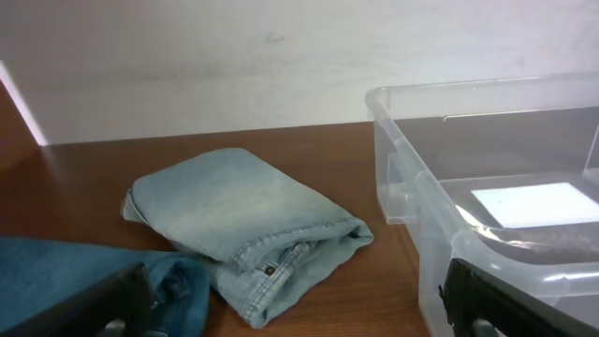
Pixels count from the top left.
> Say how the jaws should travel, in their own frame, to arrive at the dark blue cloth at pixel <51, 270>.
0.210 m left; 0.116 m down; 0.119 m forward
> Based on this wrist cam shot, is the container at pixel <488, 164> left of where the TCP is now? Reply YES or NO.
NO
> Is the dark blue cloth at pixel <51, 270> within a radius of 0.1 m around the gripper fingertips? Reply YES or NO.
NO
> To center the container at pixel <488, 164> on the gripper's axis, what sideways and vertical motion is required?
0.250 m right; 0.098 m down
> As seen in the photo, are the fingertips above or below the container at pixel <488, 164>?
below
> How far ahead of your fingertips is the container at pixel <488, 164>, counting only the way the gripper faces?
around 0.294 m
